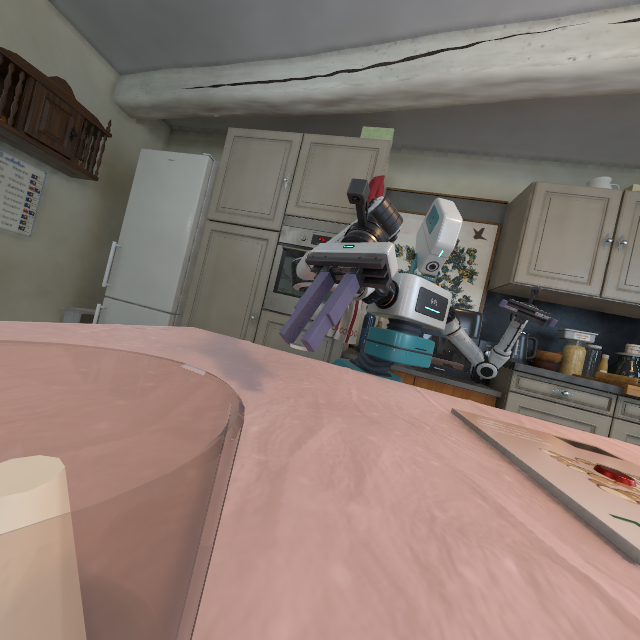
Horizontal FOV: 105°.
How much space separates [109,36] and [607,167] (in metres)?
3.85

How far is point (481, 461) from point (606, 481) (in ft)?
0.44

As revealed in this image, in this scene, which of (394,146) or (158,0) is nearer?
(158,0)

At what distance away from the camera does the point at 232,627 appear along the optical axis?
78 millimetres

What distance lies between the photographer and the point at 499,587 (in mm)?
114

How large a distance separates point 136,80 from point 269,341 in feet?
8.13

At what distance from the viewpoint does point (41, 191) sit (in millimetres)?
1777

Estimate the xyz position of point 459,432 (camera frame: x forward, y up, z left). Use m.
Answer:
(0.335, -0.156, -0.194)

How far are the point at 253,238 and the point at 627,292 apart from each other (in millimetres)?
2430

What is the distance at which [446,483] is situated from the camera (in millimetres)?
196

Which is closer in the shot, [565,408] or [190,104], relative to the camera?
[565,408]

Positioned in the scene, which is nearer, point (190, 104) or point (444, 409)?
point (444, 409)

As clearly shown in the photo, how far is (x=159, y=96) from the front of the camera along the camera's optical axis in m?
1.93

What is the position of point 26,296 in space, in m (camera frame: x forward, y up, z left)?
(1.835, 0.179, 2.232)

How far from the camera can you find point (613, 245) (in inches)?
60.28

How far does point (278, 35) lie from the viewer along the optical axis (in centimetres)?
149.9

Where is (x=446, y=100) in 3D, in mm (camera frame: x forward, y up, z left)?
(1399, 1273, -734)

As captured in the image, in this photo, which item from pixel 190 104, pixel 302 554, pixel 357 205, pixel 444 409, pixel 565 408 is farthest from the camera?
pixel 190 104

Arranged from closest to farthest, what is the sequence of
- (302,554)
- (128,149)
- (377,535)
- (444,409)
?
1. (302,554)
2. (377,535)
3. (444,409)
4. (128,149)

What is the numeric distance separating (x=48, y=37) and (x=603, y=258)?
3972 millimetres

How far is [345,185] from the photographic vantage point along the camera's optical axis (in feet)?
5.27

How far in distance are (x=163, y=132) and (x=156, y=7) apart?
4.050 ft

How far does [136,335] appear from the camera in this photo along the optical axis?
1.496ft
